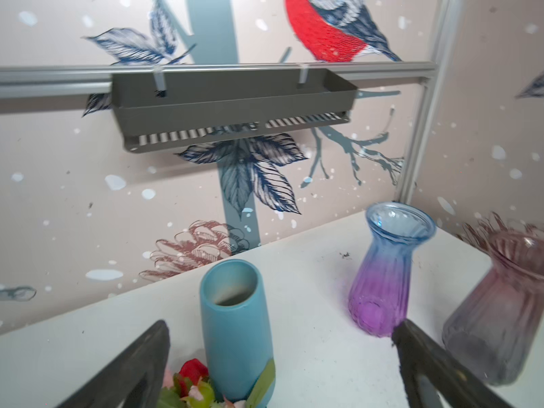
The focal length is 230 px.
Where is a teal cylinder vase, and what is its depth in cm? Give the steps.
Location: (238, 340)
Edge pixels: (203, 334), (269, 325)
Size in the image = √((269 - 203)² + (334 - 325)²) = 67 px
True size ≈ 7.8 cm
Distance from the camera = focal length · true size / size in the image = 230 · 7.8 / 67 = 26.8 cm
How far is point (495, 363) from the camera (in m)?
0.357
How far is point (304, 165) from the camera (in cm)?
64.8
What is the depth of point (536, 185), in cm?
53.7
